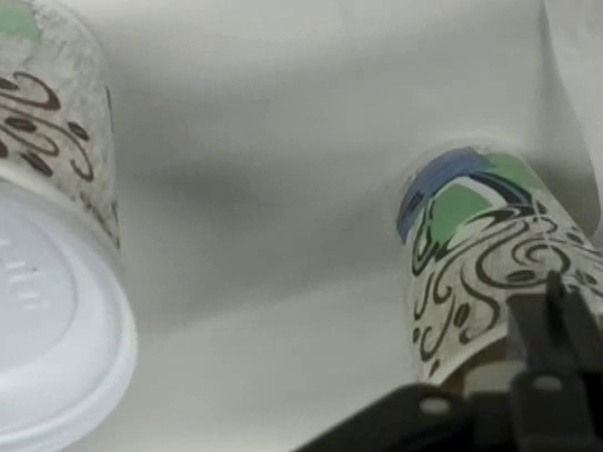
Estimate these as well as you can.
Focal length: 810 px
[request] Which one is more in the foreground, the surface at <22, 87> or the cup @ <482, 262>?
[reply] Should be the surface at <22, 87>.
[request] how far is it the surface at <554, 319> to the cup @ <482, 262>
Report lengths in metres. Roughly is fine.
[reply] About 0.10 m apart.
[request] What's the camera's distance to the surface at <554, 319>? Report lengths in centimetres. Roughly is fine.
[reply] It's about 15 cm away.
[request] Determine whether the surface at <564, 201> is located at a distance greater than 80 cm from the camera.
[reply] nope
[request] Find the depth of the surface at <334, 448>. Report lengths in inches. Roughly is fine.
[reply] It's about 4 in away.
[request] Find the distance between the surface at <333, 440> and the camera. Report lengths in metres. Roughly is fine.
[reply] 0.11 m, roughly.
